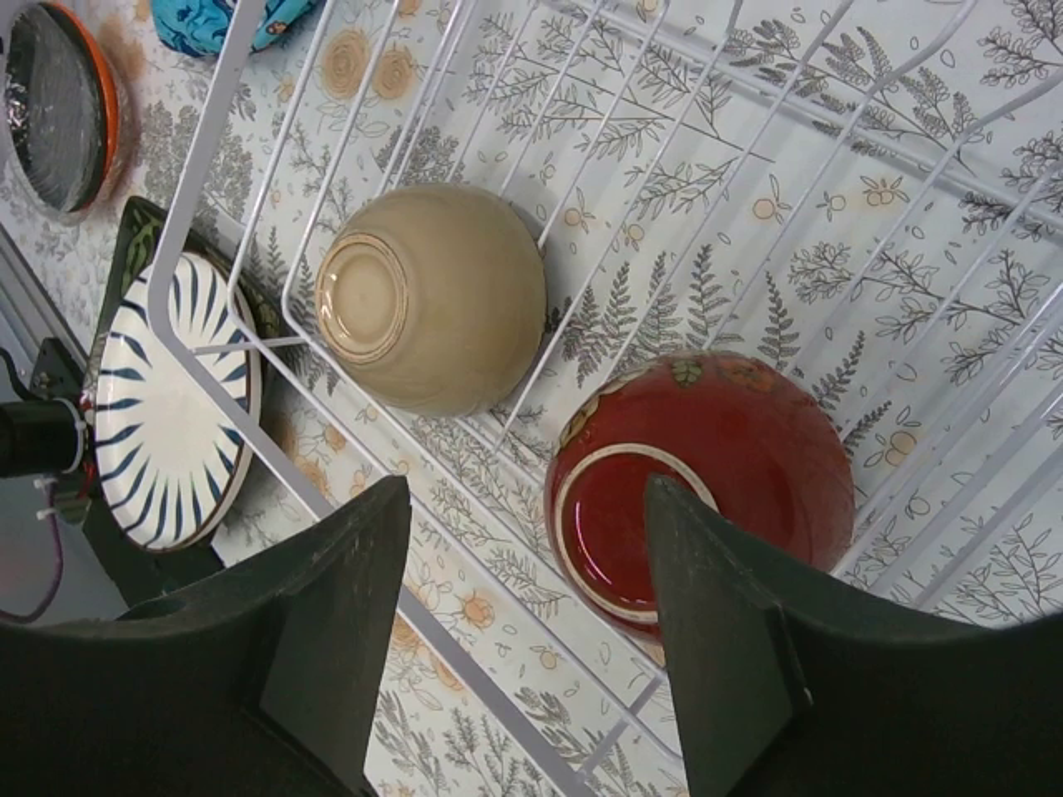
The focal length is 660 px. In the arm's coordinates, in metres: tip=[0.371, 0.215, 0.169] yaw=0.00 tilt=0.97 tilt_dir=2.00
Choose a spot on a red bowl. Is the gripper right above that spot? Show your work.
Red bowl: pixel (718, 422)
Spot straight below the gripper: (640, 461)
Error right in the image ≈ 0.021 m
Error up in the image ≈ 0.013 m
Image right, in the arm's axes = (cos(yaw), sin(yaw)) = (cos(0.00), sin(0.00)) = (1.000, 0.000)
Image up, in the arm's axes = (-sin(yaw), cos(yaw)) = (0.000, 1.000)
Move = error right × image right + error up × image up = 0.021 × (1.000, 0.000) + 0.013 × (0.000, 1.000) = (0.021, 0.013) m
New position = tip + move = (0.371, 0.215) + (0.021, 0.013) = (0.392, 0.228) m
Distance to move = √(0.021² + 0.013²) = 0.025 m
Lined up (within 0.02 m)? 0.025 ≥ 0.02, so no
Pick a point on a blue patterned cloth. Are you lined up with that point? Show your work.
Blue patterned cloth: pixel (190, 25)
Spot straight below the gripper: (640, 461)
Error right in the image ≈ -0.324 m
Error up in the image ≈ 0.255 m
Image right, in the arm's axes = (cos(yaw), sin(yaw)) = (cos(0.00), sin(0.00)) = (1.000, 0.000)
Image up, in the arm's axes = (-sin(yaw), cos(yaw)) = (0.000, 1.000)
Move = error right × image right + error up × image up = -0.324 × (1.000, 0.000) + 0.255 × (0.000, 1.000) = (-0.324, 0.255) m
New position = tip + move = (0.371, 0.215) + (-0.324, 0.255) = (0.047, 0.470) m
Distance to move = √((-0.324)² + 0.255²) = 0.412 m
Lined up (within 0.02 m)? 0.412 ≥ 0.02, so no
